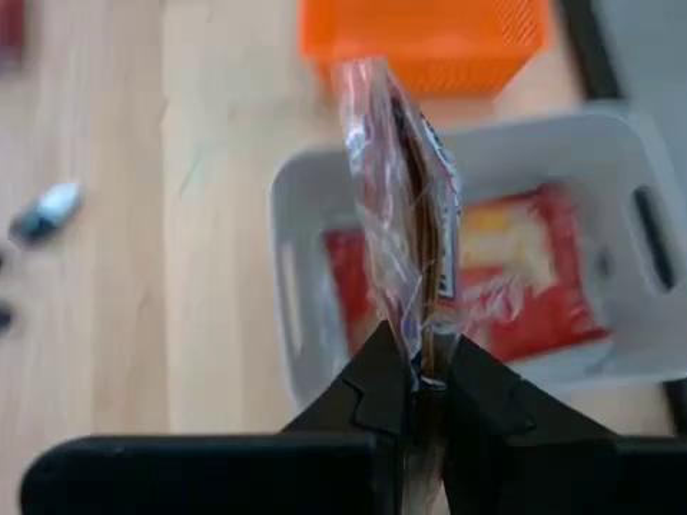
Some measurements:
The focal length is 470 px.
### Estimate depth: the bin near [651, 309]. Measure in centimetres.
22

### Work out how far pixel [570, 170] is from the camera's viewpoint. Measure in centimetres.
26

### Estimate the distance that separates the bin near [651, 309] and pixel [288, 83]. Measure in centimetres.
28

